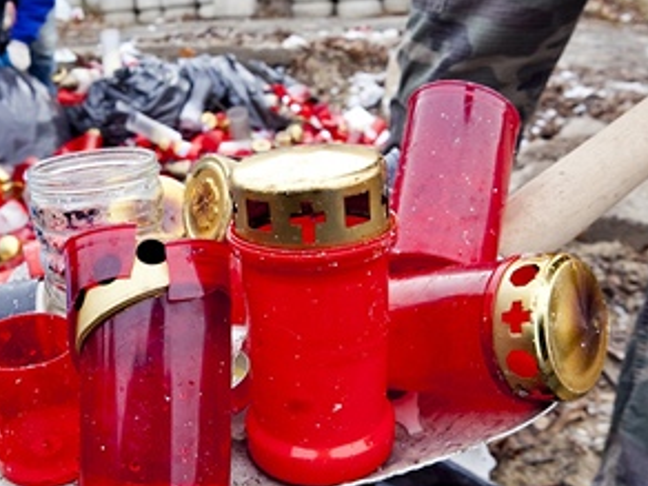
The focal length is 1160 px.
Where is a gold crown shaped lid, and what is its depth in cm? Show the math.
Pixel: (309, 196)
Edges: (234, 200), (382, 191)
Size in the image = √((382 − 234)² + (200 − 191)²) = 148 px
Real size ≈ 7.4 cm
Depth = focal length × real size / size in the image = 1160 × 7.4 / 148 = 58.0 cm
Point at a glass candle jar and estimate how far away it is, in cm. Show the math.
Pixel: (87, 203)
Edges: (41, 249), (147, 149)
Size in the image = √((147 − 41)² + (249 − 149)²) = 146 px
Real size ≈ 9.4 cm
Depth = focal length × real size / size in the image = 1160 × 9.4 / 146 = 74.7 cm
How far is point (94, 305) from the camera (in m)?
0.580
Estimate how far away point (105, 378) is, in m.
0.586
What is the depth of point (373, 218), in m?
0.579
